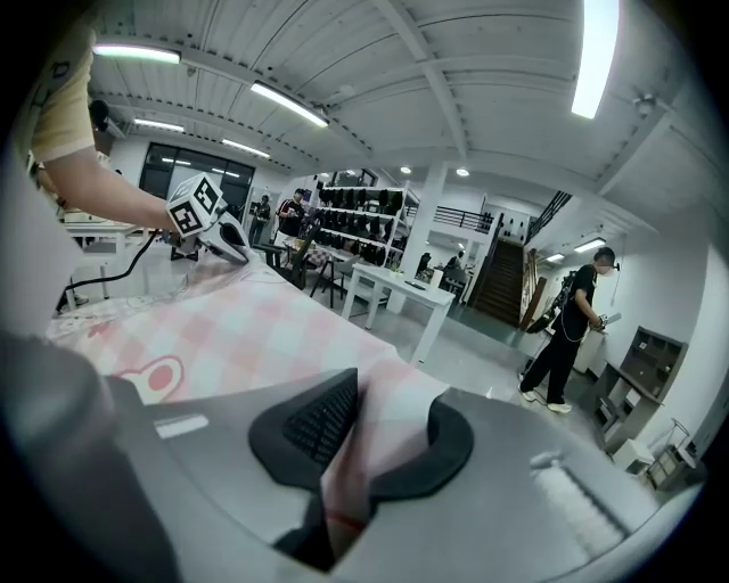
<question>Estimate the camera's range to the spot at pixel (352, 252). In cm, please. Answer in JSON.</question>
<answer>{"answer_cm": 273.0}</answer>
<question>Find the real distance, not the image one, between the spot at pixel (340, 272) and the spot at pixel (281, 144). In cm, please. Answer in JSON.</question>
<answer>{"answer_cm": 366.4}</answer>
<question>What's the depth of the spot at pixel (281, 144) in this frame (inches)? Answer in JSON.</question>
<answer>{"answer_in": 122.4}</answer>
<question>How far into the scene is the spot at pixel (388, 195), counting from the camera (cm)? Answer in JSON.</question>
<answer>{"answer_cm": 228.6}</answer>
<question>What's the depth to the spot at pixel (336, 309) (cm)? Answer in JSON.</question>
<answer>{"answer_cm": 228.7}</answer>
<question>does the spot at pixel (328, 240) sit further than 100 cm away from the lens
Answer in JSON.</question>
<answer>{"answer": true}</answer>
